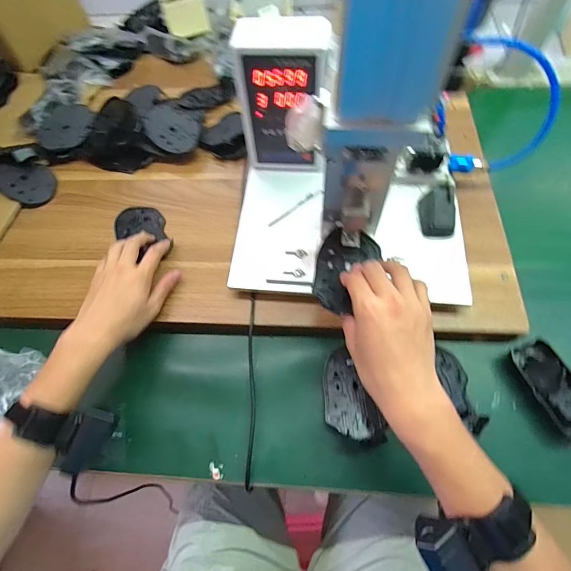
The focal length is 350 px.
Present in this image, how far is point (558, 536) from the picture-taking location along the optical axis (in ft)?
2.359

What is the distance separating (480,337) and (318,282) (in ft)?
0.755

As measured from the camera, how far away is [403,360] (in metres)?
0.308

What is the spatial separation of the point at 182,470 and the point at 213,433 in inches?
2.04

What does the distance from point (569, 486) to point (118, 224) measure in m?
0.667

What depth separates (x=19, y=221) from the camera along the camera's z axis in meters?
0.557

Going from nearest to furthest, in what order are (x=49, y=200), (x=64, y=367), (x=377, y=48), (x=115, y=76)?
(x=377, y=48) < (x=64, y=367) < (x=49, y=200) < (x=115, y=76)

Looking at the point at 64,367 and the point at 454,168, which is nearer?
the point at 64,367

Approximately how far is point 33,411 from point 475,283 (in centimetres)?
52.5

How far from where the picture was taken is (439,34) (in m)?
0.184

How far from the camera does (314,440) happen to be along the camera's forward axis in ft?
1.380

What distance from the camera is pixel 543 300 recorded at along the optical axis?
52.5 cm

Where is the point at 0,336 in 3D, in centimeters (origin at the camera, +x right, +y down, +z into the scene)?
(-38.8, 6.9, 47.5)

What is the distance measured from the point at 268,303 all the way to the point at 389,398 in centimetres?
20.9

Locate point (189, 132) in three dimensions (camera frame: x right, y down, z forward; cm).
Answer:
(-15.8, -25.3, 57.9)

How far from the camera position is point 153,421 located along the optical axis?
433 mm

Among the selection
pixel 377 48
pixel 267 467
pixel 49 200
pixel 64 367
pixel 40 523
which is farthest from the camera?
pixel 40 523

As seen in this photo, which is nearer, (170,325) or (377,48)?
(377,48)

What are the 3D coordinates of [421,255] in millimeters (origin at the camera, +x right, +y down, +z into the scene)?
(176, -38, 456)

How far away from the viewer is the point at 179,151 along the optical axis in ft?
1.897

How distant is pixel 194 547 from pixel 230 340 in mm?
297

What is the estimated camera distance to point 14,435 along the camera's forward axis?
344mm
